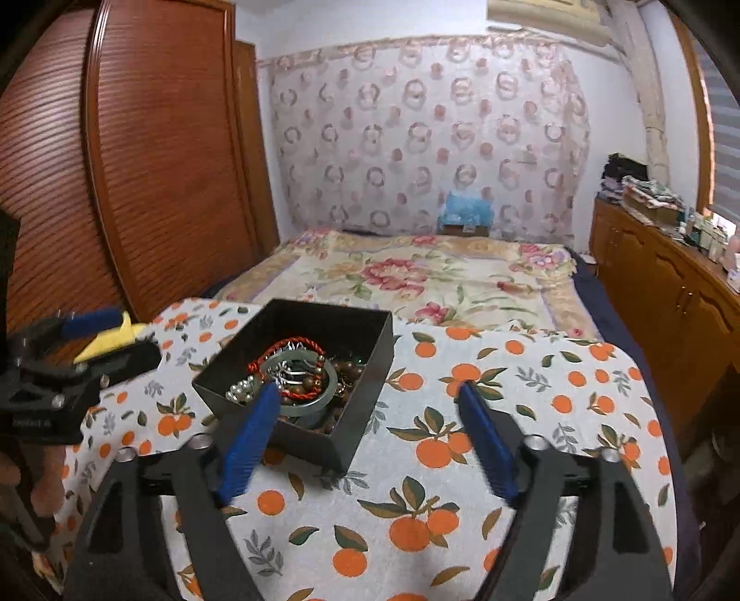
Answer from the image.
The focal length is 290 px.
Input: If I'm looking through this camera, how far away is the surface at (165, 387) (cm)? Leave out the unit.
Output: 26.0
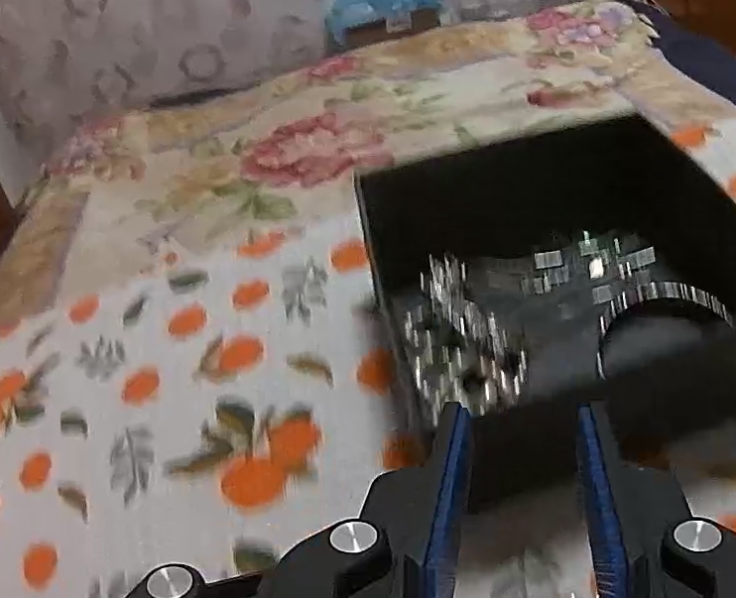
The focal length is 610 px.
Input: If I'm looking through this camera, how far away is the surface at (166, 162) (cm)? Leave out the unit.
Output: 115.7
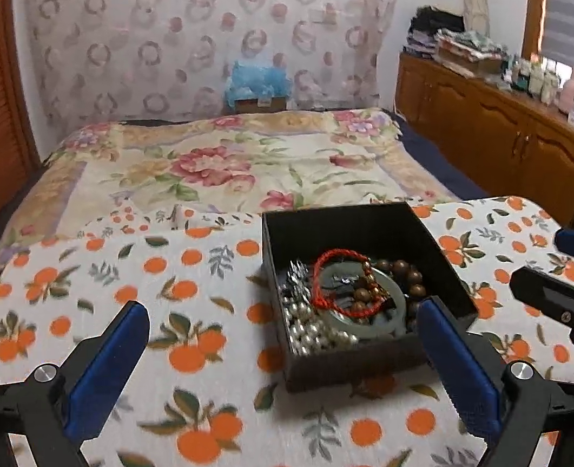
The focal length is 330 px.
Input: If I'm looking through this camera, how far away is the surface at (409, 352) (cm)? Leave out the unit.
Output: 19.6
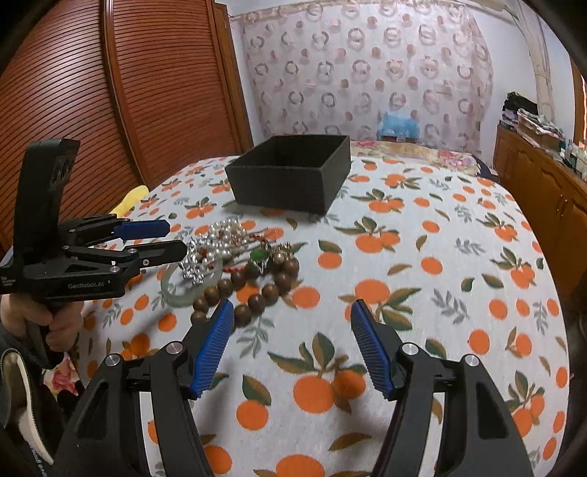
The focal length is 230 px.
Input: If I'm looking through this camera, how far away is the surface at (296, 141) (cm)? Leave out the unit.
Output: 32.6
